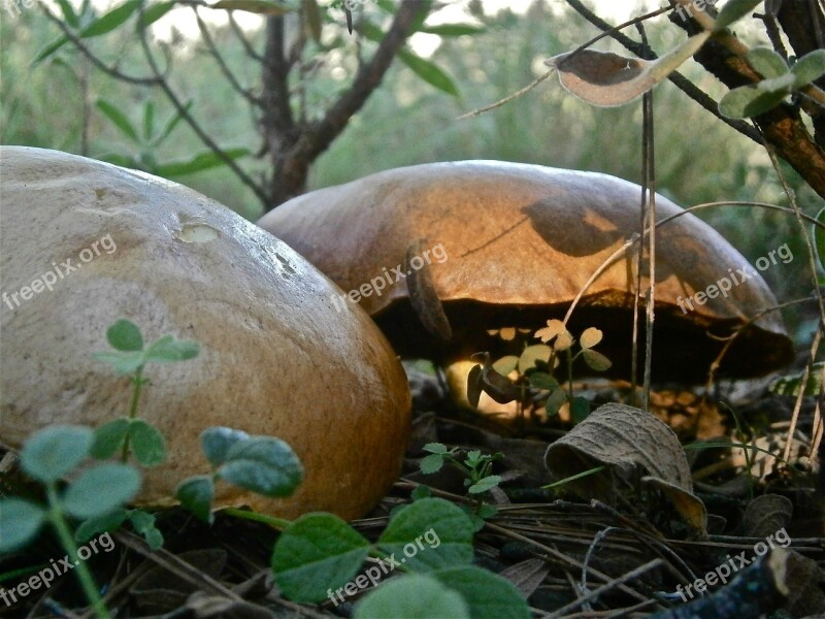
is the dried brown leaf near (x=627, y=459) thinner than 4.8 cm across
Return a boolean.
True

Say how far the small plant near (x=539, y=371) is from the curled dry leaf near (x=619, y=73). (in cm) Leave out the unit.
9.1

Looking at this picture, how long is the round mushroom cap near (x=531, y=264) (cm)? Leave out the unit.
14.3

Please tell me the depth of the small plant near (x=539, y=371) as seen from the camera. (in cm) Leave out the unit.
30.8

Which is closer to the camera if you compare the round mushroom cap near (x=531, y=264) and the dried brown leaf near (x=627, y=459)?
dried brown leaf

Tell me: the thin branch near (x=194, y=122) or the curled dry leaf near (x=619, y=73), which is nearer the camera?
curled dry leaf

